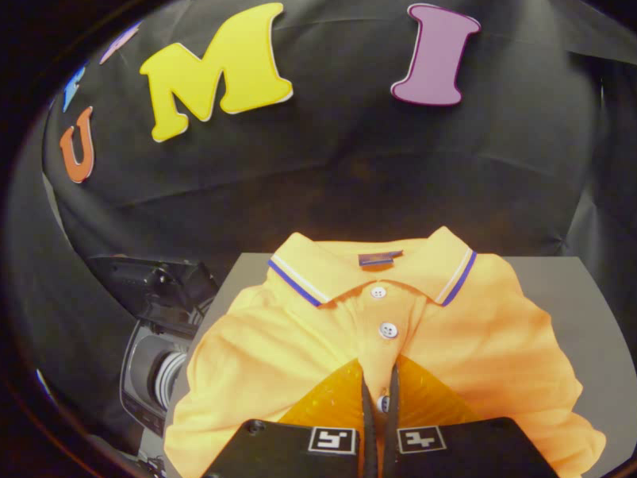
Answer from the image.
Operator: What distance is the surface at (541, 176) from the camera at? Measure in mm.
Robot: Around 345 mm.
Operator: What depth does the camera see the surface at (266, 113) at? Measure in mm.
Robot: Around 450 mm.
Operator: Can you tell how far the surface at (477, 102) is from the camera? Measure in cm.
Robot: Around 36.2 cm.
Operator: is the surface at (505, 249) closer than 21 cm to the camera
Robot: No.
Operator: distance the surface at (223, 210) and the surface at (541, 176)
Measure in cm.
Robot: Around 74.8 cm.
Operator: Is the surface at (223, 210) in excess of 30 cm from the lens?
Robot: Yes.
